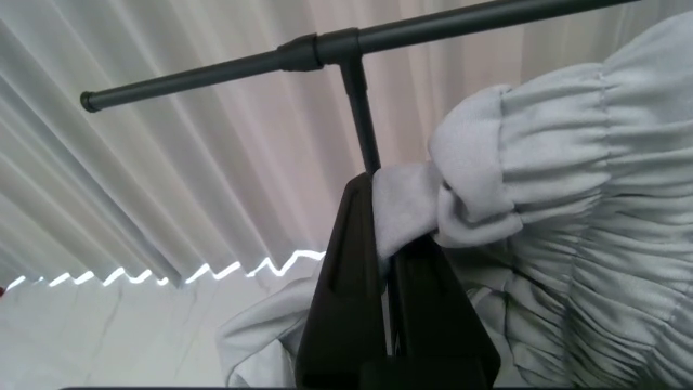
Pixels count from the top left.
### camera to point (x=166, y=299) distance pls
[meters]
1.604 meters

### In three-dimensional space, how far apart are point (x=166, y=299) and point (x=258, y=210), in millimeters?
651 millimeters

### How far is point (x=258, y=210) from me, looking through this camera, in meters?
1.415 meters

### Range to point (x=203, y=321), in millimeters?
1463 millimeters

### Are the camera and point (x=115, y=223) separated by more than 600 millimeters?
Yes

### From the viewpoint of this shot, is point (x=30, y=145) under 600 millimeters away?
No

